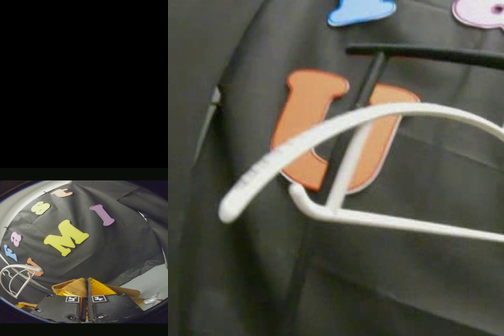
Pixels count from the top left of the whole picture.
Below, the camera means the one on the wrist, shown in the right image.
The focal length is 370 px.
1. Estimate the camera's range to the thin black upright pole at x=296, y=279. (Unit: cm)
35.9 cm from the camera.
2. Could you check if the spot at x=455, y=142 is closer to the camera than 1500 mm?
Yes.
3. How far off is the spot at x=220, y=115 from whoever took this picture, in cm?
Roughly 78.3 cm from the viewpoint.
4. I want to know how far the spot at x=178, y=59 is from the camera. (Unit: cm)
I'd say 66.4 cm.
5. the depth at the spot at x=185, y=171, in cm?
Estimated at 70.9 cm.
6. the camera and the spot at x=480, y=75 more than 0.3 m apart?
Yes.
